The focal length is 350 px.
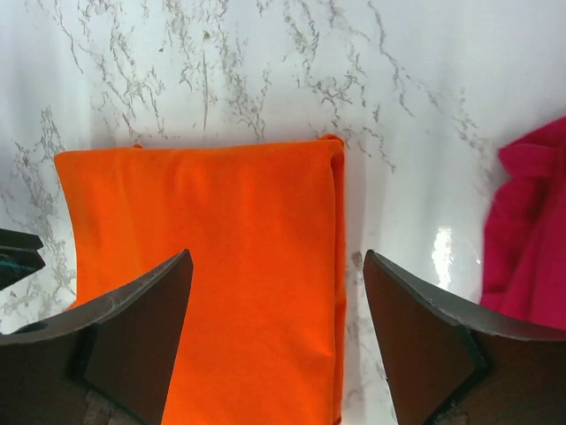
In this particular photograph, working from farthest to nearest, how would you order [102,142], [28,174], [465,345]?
[28,174], [102,142], [465,345]

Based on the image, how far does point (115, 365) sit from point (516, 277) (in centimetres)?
18.6

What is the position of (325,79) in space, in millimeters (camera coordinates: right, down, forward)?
(27, -82, 212)

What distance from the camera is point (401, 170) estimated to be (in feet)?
0.677

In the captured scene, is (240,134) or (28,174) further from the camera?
(28,174)

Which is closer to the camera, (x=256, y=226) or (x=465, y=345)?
(x=465, y=345)

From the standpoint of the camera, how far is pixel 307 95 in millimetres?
217

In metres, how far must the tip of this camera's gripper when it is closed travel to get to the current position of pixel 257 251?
0.061

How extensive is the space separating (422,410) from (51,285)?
1.116 feet

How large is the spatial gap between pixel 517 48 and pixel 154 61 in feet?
0.747

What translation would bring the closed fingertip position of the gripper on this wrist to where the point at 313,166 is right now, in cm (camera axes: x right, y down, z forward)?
(1.9, -4.6, 3.6)

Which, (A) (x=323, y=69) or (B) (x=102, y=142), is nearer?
(A) (x=323, y=69)

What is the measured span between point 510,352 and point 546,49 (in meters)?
0.188

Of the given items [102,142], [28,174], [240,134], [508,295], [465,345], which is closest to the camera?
[465,345]

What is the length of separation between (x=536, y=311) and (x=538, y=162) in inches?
2.84

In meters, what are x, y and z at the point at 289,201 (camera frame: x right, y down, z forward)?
(0.005, -0.007, 0.194)

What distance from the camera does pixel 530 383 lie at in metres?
0.053

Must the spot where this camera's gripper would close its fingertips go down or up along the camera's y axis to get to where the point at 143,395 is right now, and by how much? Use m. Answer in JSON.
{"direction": "down", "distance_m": 0.031}

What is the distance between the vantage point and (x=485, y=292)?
198 millimetres

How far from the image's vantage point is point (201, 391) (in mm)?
230

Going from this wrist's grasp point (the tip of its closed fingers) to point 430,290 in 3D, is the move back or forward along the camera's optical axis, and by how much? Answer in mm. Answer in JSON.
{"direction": "back", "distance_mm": 49}

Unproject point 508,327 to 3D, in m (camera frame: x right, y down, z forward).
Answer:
(0.048, 0.024, 0.072)

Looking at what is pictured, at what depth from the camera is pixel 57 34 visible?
272 millimetres

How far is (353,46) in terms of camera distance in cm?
20.4

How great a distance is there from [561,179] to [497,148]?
1.46 inches

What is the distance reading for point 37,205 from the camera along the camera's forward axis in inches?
12.15

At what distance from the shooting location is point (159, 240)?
222 mm
